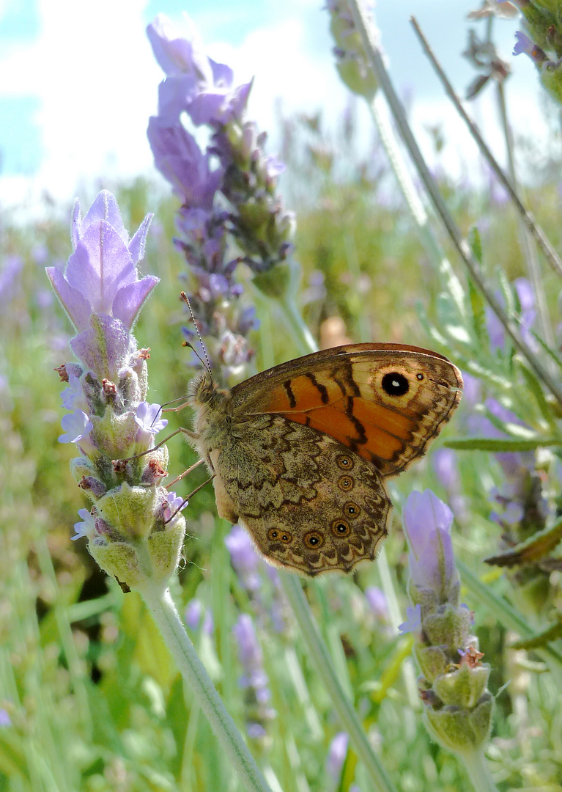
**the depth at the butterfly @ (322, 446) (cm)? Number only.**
13.8

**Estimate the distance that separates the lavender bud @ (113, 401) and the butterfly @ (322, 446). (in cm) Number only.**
4.0

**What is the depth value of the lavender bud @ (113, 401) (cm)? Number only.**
10.4

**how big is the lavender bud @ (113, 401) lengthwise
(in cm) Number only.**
3.7

